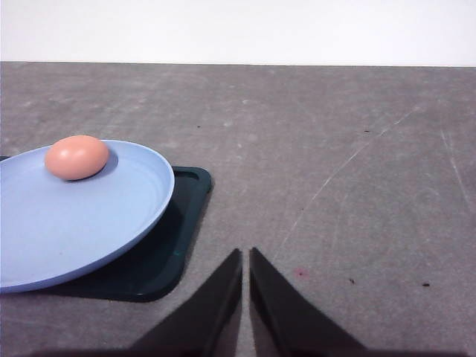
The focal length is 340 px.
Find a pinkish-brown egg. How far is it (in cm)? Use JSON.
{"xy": [76, 158], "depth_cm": 32.6}
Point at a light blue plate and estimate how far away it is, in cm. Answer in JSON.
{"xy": [68, 231], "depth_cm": 28.8}
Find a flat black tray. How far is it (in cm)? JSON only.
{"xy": [167, 245], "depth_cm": 27.5}
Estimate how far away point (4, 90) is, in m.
0.591
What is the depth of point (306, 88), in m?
0.579
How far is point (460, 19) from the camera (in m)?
0.614
